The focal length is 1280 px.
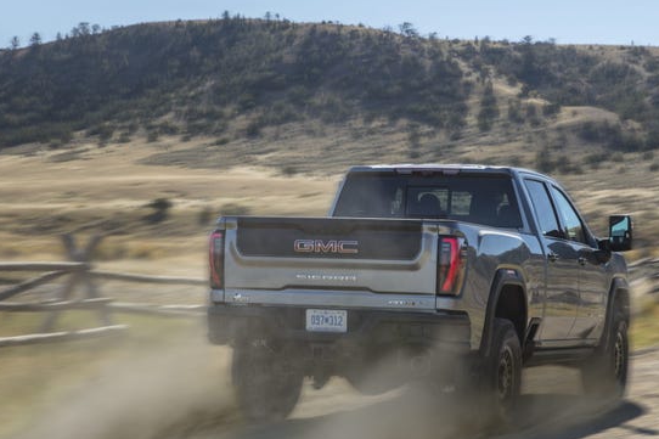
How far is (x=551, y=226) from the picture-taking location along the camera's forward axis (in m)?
10.8

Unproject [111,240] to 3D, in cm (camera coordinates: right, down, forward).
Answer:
(-597, 56, 3570)

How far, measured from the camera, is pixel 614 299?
1212 cm

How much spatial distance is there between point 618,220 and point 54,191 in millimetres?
42462

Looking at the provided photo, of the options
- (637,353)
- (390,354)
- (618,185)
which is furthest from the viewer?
(618,185)

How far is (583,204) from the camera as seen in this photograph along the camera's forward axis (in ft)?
143

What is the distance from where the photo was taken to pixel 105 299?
15.8m

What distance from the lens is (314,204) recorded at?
44.8 m

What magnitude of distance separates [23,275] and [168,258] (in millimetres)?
5662

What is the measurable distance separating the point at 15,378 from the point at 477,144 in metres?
56.5

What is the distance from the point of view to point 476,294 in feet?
28.6

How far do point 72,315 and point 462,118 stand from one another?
60.5 m

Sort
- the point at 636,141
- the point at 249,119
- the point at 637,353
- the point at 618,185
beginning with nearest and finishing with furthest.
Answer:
the point at 637,353, the point at 618,185, the point at 636,141, the point at 249,119

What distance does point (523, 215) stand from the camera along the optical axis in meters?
10.1

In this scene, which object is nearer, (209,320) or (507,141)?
(209,320)

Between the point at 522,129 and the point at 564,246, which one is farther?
the point at 522,129

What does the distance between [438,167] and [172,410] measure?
2.87 m

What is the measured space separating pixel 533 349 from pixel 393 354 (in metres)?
1.75

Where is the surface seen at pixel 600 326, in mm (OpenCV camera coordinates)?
(2478, 982, 11654)

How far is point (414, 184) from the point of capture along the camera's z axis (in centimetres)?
1051

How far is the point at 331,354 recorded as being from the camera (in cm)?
876

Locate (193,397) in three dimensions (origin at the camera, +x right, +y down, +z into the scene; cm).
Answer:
(-113, 149, 1087)

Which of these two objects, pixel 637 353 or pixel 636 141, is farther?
pixel 636 141
